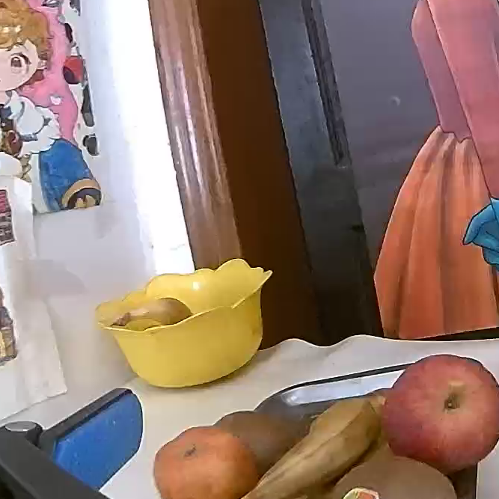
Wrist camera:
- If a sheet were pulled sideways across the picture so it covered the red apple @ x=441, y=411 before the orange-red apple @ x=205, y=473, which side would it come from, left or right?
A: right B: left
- A
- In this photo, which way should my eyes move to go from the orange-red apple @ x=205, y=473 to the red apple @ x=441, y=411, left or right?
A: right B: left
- A
